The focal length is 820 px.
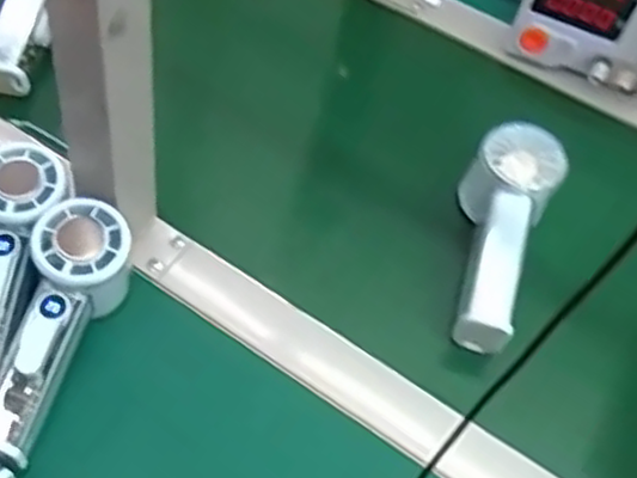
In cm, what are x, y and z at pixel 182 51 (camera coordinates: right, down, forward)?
(-18.5, -25.3, 109.2)

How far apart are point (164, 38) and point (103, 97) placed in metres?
0.69

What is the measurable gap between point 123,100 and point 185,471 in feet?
0.70

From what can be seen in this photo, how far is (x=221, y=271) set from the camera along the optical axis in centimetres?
53.4

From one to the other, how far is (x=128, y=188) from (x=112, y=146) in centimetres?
4.3

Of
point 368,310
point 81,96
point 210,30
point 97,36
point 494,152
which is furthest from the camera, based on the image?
point 210,30

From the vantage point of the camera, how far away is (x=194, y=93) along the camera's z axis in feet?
3.73

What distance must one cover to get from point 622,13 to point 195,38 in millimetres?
598

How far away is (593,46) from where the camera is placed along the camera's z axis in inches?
25.88

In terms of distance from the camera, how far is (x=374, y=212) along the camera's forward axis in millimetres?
853

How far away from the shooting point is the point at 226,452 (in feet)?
1.54

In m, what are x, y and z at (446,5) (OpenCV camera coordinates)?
(0.110, -0.203, 0.728)

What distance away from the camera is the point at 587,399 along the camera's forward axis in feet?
1.95

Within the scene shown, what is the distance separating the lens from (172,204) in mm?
1216

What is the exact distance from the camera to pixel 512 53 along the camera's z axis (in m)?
0.70

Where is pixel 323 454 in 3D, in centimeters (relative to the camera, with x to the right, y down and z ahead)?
(0.2, 12.4, 47.1)

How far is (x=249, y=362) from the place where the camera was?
0.48 meters

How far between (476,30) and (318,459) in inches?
16.12

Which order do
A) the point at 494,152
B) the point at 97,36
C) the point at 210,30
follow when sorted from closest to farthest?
the point at 97,36
the point at 494,152
the point at 210,30

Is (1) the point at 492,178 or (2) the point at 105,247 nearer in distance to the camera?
(2) the point at 105,247

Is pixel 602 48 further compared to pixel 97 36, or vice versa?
pixel 602 48

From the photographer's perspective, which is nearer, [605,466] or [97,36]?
[97,36]

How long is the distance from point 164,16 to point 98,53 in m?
0.69
